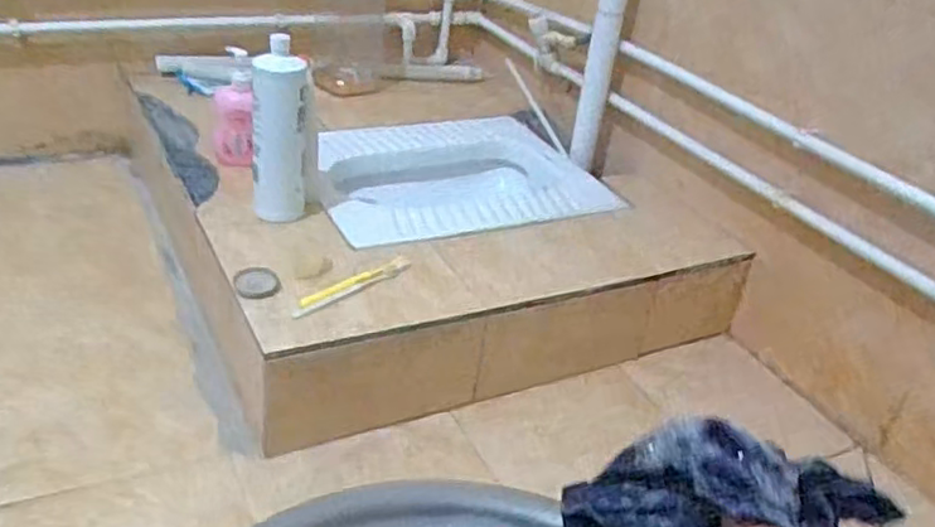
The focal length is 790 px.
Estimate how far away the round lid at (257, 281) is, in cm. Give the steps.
Edge pixels: (232, 283), (280, 283)
True span across the line of sight ≈ 6.1 cm
Span in the image = 280 − 232 = 48 px
Depth = focal length × true span ÷ span in the image = 790 × 6.1 ÷ 48 = 100.4 cm
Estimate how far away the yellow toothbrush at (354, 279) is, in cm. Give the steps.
Edge pixels: (299, 306), (407, 260)
True span across the line of sight ≈ 15.6 cm
Span in the image = √((407 − 299)² + (306 − 260)²) = 117 px
Depth = focal length × true span ÷ span in the image = 790 × 15.6 ÷ 117 = 105.3 cm
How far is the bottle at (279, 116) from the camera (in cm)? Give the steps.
Edge pixels: (279, 32), (279, 223)
True span across the line of sight ≈ 27.1 cm
Span in the image = 223 − 32 = 191 px
Depth = focal length × true span ÷ span in the image = 790 × 27.1 ÷ 191 = 112.1 cm
